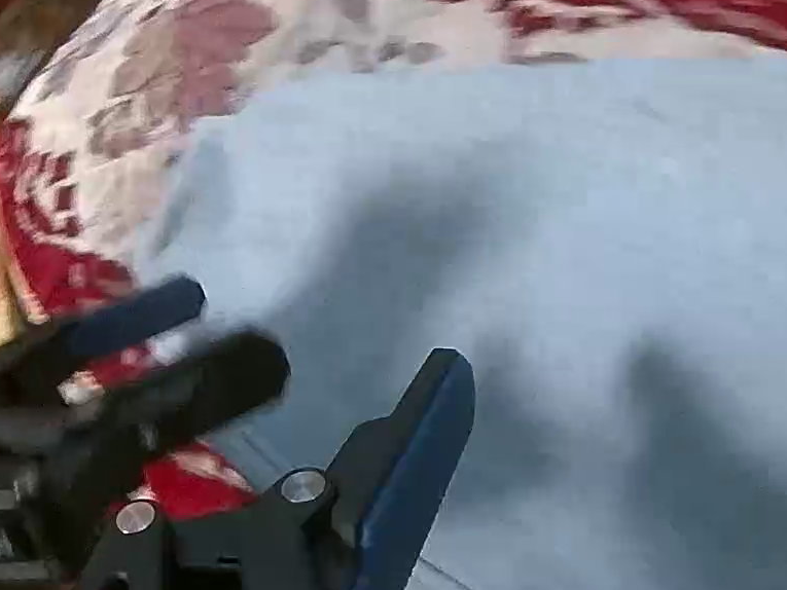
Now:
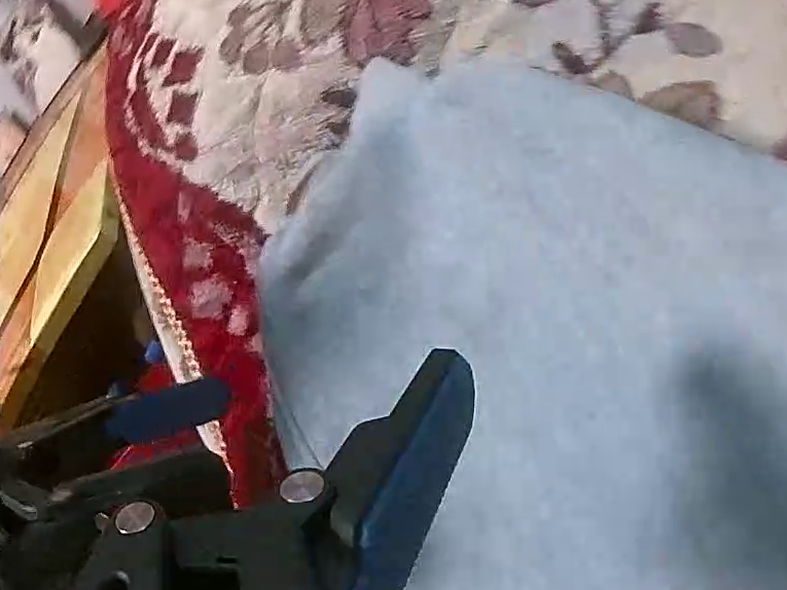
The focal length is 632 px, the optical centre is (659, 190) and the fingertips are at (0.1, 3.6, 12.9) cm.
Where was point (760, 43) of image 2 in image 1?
[471, 40]
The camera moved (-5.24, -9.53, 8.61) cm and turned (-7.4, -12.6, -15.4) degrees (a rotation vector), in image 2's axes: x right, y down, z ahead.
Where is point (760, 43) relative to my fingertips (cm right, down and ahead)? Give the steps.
Same point in image 1: (471, 40)
Lens distortion: too large to triangulate
Depth by eye ≈ 30.1 cm
Right of the camera ≈ 4.9 cm
Down from the camera ≈ -7.2 cm
Offset = (right, down, depth) - fingertips = (4.9, -7.2, 30.1) - (0.1, 3.6, 12.9) = (4.8, -10.8, 17.2) cm
Between the fingers? no
